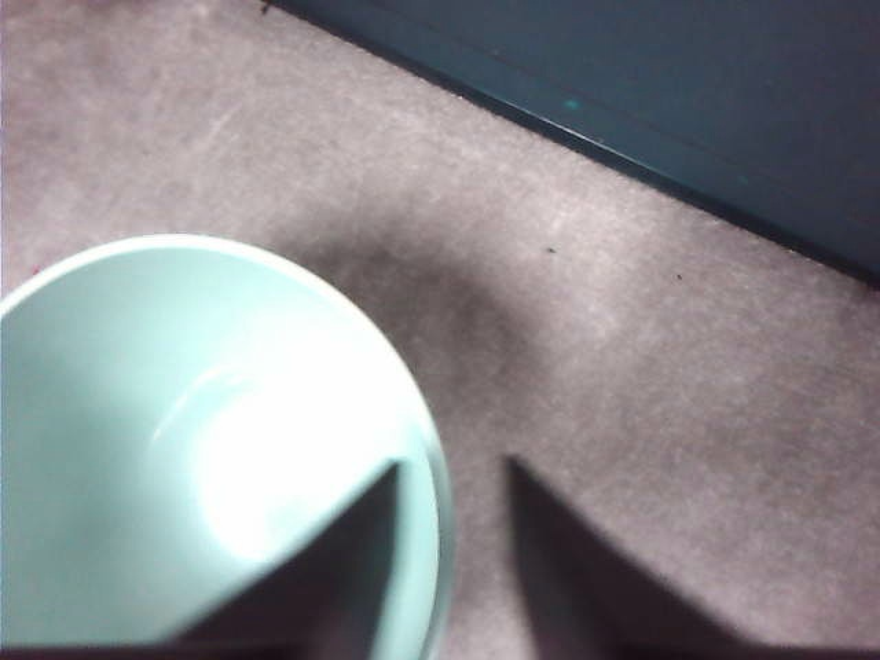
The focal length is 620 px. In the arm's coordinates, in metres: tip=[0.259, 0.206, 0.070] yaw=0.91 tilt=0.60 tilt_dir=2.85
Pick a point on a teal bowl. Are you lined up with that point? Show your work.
Teal bowl: at (202, 402)
Going straight down, the gripper lands at: (455, 477)
Error right in the image ≈ -0.076 m
Error up in the image ≈ 0.017 m
Image right, in the arm's axes = (cos(yaw), sin(yaw)) = (cos(0.91), sin(0.91)) = (0.614, 0.790)
Image up, in the arm's axes = (-sin(yaw), cos(yaw)) = (-0.790, 0.614)
Move = error right * image right + error up * image up = -0.076 * (0.614, 0.790) + 0.017 * (-0.790, 0.614) = (-0.060, -0.050) m
Target = tip + move = (0.259, 0.206) + (-0.060, -0.050) = (0.199, 0.156) m
Length of the move = sqrt((-0.060)^2 + (-0.050)^2) = 0.078 m
Lined up (within 0.02 m)? 0.078 >= 0.02, so no
